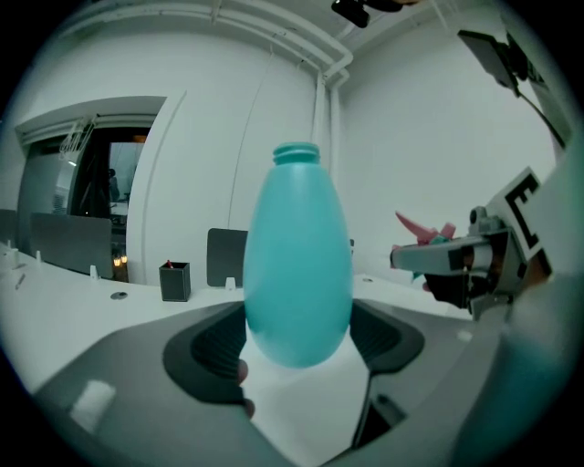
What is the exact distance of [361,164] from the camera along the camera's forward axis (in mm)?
1006

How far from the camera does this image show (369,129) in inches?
37.05

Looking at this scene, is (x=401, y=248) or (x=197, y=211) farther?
(x=197, y=211)

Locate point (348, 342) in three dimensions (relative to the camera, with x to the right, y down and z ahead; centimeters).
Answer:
(13.4, 26.9, 27.4)

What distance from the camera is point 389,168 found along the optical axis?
813mm

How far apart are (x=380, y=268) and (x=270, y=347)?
0.963 meters

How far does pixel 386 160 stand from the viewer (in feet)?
2.720

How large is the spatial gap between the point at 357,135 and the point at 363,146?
0.557ft

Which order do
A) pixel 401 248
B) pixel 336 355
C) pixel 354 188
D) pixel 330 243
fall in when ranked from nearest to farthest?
1. pixel 330 243
2. pixel 401 248
3. pixel 336 355
4. pixel 354 188

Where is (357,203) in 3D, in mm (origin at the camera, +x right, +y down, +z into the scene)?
(501, -235, 1014)

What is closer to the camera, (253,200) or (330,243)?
(330,243)

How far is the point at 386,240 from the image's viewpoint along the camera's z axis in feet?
2.615

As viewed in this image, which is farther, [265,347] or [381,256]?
[381,256]

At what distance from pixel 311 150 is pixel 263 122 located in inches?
40.67

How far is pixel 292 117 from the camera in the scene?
87.6 cm

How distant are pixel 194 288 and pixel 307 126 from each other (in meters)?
1.296

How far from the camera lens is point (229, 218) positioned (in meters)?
0.730

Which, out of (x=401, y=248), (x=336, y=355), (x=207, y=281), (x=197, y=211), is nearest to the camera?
(x=401, y=248)

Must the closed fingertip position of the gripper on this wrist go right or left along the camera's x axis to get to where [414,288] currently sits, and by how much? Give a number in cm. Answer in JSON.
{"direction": "right", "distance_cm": 66.5}

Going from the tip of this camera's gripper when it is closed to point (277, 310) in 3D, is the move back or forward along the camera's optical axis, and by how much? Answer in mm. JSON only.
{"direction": "back", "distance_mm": 53}

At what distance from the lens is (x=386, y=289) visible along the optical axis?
0.612 meters

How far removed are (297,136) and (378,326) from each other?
115.3cm

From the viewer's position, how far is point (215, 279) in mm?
486

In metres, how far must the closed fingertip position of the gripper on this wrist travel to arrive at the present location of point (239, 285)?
0.510

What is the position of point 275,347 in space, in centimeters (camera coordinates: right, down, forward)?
(-1.0, 6.0, 6.1)

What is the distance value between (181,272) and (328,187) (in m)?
0.493

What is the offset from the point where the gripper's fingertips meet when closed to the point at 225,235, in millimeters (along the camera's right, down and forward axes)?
(-265, -45, 382)
